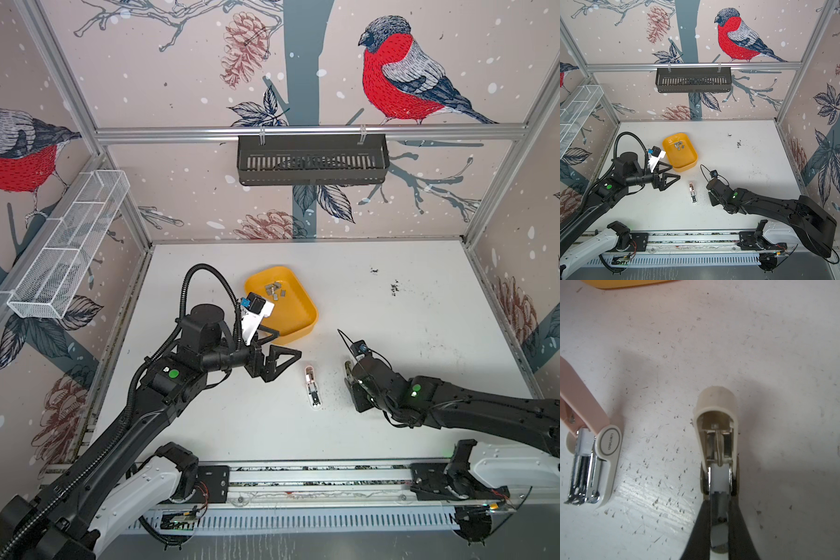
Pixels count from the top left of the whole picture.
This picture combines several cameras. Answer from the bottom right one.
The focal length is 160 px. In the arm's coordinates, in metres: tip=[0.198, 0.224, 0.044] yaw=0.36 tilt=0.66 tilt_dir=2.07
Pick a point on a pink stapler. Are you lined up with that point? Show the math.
Pink stapler: pixel (588, 430)
Going straight down, the gripper lands at: (719, 501)
Gap right in the image ≈ -0.103 m
Gap up in the image ≈ 0.046 m
Image right, in the arm's axes = (cos(yaw), sin(yaw)) = (cos(0.36), sin(0.36)) = (0.936, 0.352)
Image up, in the arm's axes = (-sin(yaw), cos(yaw)) = (-0.352, 0.936)
Move = gap right · image right + gap up · image up = -0.103 · (0.936, 0.352) + 0.046 · (-0.352, 0.936) = (-0.113, 0.007) m
Goal = tip + move = (0.198, 0.224) + (-0.113, 0.007) = (0.085, 0.231) m
Length of the move = √((-0.113)² + 0.007²) = 0.113 m
Lined up (within 0.02 m)? 0.113 ≥ 0.02, so no
